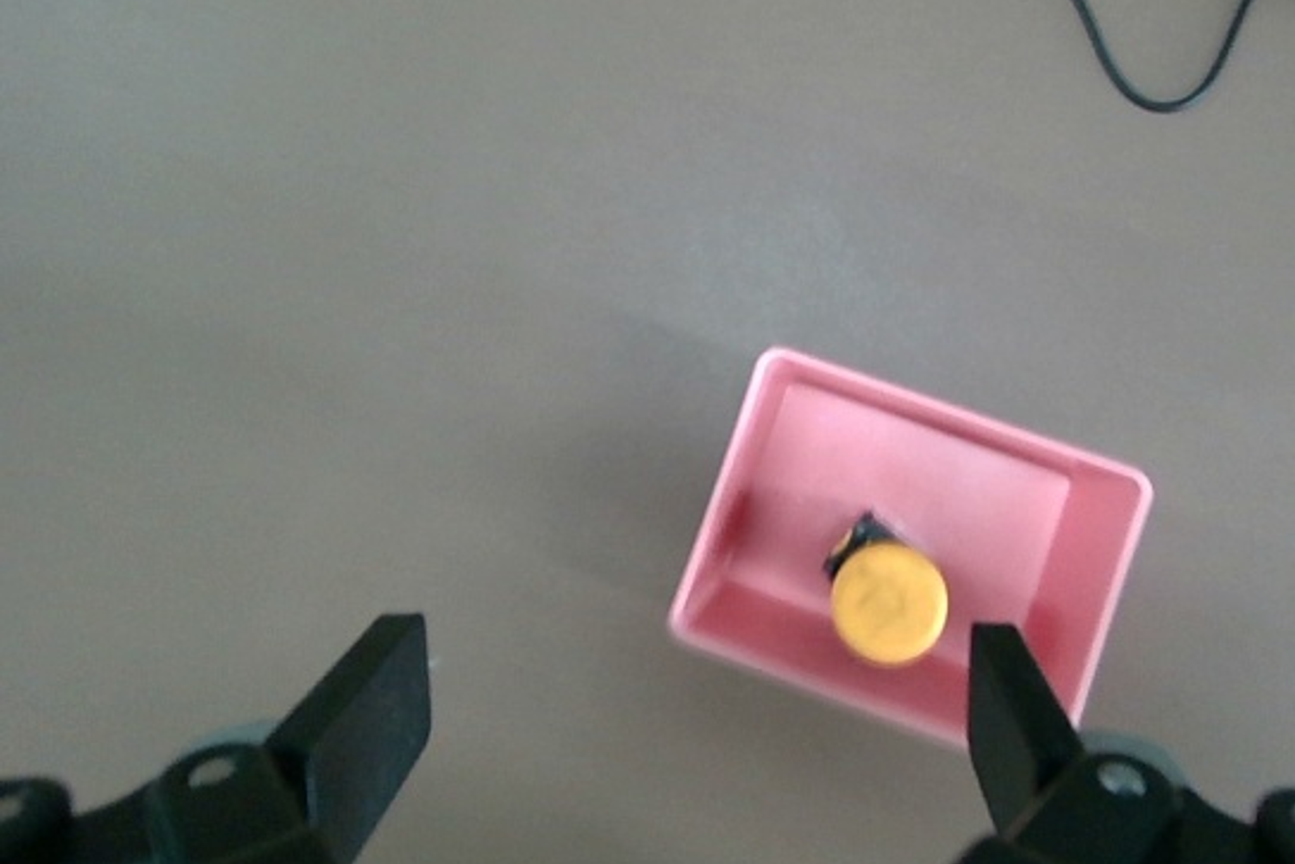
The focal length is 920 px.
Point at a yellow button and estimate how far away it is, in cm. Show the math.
Pixel: (891, 589)
Opposite edges: (847, 561), (931, 645)
Apparent size = √((931 - 847)² + (645 - 561)²) = 119 px
True size ≈ 4.0 cm
Distance = focal length × true size / apparent size = 920 × 4.0 / 119 = 30.9 cm
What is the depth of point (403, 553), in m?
0.406
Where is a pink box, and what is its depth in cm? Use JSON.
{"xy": [1029, 520], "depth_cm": 38.9}
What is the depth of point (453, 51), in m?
0.421
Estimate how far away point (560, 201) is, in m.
0.413
